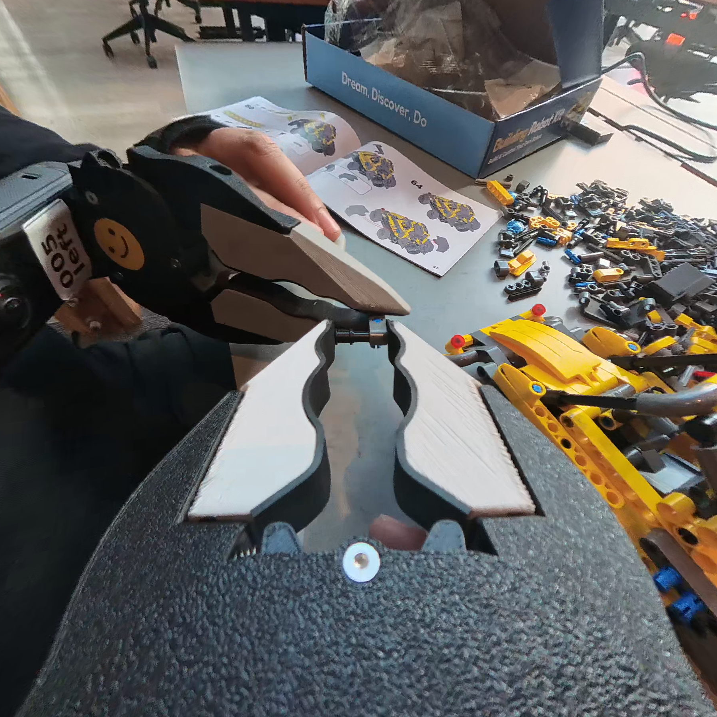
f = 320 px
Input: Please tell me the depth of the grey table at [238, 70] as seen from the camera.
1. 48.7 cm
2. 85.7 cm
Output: 1.
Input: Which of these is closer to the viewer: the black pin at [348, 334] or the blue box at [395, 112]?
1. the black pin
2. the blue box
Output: 1.
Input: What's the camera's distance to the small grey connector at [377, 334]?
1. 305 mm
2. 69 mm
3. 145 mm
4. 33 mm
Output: 3.
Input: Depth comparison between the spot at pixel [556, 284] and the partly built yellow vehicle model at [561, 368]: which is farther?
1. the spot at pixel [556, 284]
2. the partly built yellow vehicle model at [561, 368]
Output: 1.
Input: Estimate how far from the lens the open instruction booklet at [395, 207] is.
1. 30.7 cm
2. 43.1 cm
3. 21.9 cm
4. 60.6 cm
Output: 1.
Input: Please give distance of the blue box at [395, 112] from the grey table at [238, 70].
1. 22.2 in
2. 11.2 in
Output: 2.
